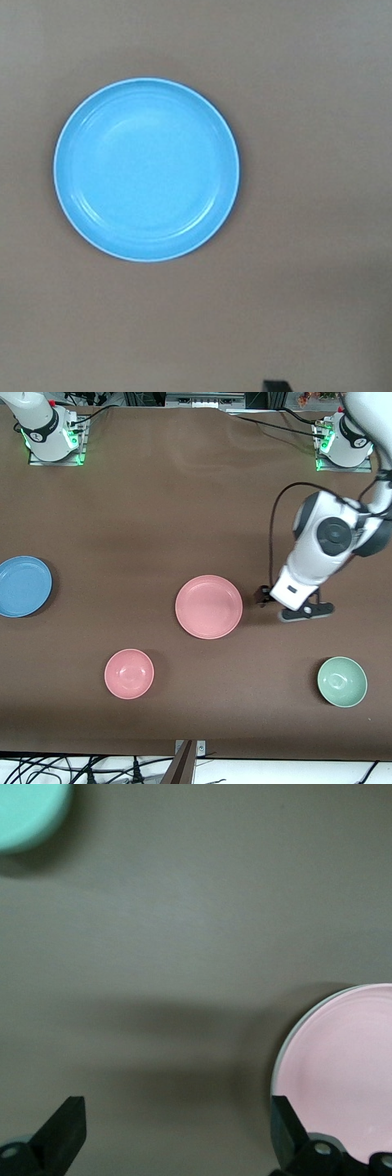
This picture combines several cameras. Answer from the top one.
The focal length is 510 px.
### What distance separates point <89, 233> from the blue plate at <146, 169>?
Estimated: 3.8 inches.

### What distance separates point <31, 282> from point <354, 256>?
Estimated: 15.0 inches.

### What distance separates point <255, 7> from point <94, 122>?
Estimated: 8.2 inches.

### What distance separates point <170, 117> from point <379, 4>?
Estimated: 9.7 inches.

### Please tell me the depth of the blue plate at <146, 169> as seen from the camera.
About 22.3 inches from the camera.

